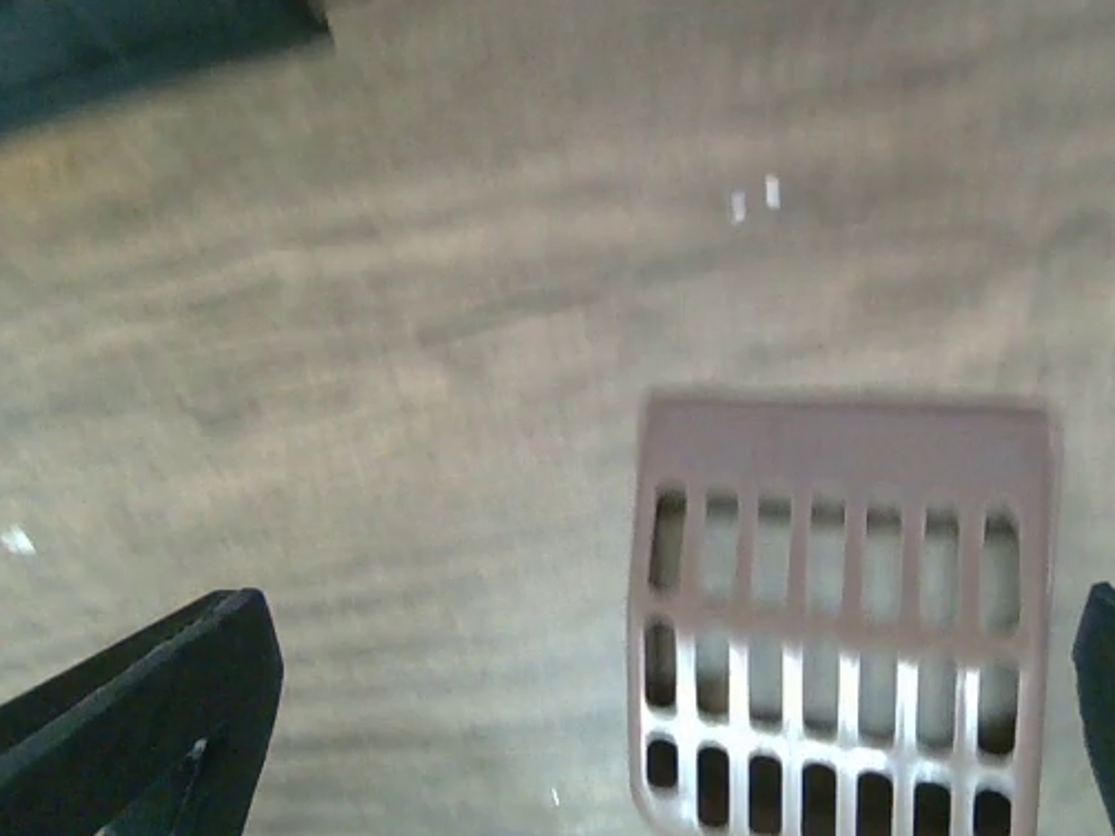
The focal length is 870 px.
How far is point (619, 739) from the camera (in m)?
0.207
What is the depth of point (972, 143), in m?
0.168
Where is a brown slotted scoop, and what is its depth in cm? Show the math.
Pixel: (839, 557)
Endpoints: (631, 624), (1047, 634)
Span in pixels = sqrt((1047 - 631)^2 + (634 - 624)^2) = 416 px
Real span: about 8.6 cm
Distance = focal length * real span / span in pixels = 870 * 8.6 / 416 = 18.0 cm
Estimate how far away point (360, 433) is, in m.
0.215
